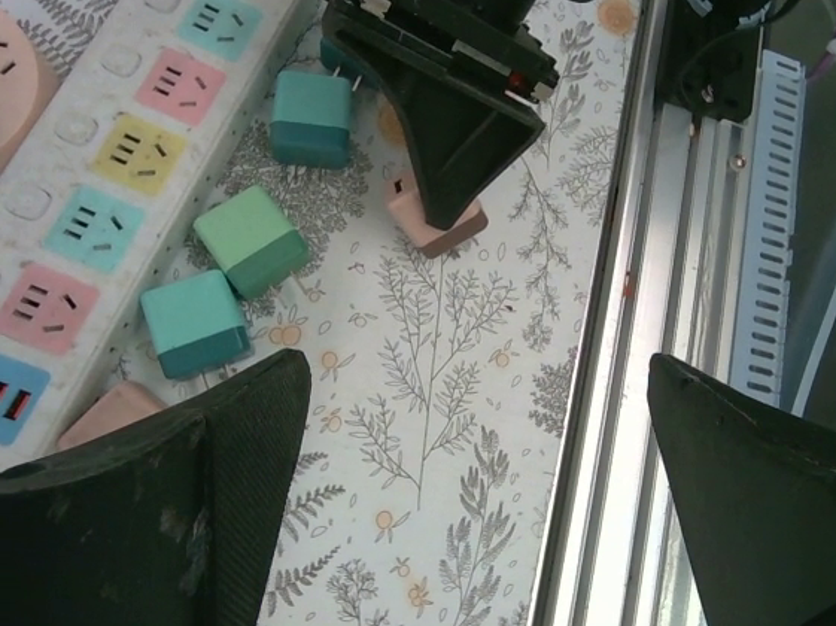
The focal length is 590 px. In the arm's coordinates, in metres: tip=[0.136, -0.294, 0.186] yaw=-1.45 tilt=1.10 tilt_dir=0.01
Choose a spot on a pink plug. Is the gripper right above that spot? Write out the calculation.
Pink plug: at (27, 79)
Where the gripper would land: (410, 395)
Error right in the image: about -0.195 m
Error up in the image: about 0.147 m
Image right, in the arm's axes = (cos(yaw), sin(yaw)) = (cos(-1.45), sin(-1.45)) = (0.121, -0.993)
Image up, in the arm's axes = (-sin(yaw), cos(yaw)) = (0.993, 0.121)
Move = error right * image right + error up * image up = -0.195 * (0.121, -0.993) + 0.147 * (0.993, 0.121) = (0.122, 0.211) m
Target = tip + move = (0.136, -0.294) + (0.122, 0.211) = (0.258, -0.083) m
Length of the move = sqrt(0.122^2 + 0.211^2) = 0.244 m
Lined up (within 0.02 m)? 0.244 >= 0.02, so no
